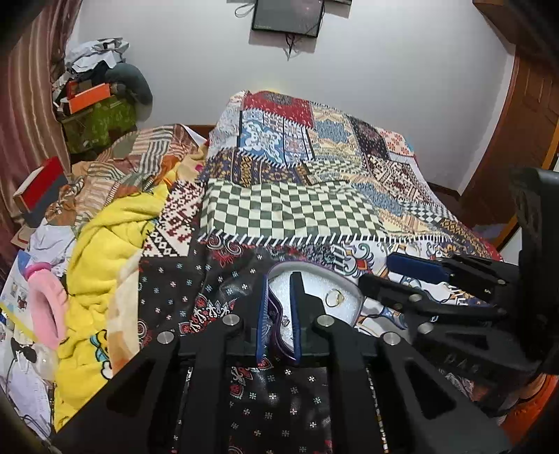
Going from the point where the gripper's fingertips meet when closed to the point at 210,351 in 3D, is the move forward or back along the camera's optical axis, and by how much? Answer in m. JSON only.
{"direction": "back", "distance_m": 0.069}

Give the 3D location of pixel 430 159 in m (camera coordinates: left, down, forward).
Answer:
(-1.378, -0.607, 1.553)

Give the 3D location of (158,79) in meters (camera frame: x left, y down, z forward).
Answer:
(0.848, -1.008, 1.053)

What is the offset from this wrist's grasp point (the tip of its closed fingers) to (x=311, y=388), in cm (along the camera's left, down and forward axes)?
(-2.7, 10.6, 1.4)

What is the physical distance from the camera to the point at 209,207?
0.265 meters

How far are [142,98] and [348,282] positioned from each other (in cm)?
164.4

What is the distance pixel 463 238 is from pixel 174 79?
1670 mm

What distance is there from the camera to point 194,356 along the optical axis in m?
0.063

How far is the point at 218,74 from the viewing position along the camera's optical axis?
3.635 feet

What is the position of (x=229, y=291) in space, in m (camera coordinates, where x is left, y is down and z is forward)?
(0.052, 0.067, 0.207)

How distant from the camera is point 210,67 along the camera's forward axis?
1.063 meters

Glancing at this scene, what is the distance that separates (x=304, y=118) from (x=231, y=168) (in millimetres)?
364

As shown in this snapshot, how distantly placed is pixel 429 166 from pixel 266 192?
1987mm

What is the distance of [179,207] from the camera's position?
293mm

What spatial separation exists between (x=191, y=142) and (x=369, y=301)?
2.848ft

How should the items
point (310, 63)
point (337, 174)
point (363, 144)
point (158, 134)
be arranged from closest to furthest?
point (337, 174) → point (363, 144) → point (158, 134) → point (310, 63)

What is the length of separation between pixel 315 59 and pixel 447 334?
4.890 feet

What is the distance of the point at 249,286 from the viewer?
215 mm

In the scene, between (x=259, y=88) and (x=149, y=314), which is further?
(x=259, y=88)

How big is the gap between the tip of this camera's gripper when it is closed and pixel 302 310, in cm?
4.4

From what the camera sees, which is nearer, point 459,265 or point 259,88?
point 459,265

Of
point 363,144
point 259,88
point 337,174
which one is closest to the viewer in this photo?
point 337,174

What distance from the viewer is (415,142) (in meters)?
1.452

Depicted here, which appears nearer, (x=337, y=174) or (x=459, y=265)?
(x=459, y=265)

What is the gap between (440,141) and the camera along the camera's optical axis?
1405 millimetres

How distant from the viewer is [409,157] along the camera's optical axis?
0.698 metres

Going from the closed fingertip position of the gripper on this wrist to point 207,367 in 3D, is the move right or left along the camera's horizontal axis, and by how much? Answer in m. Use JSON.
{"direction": "left", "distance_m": 0.023}
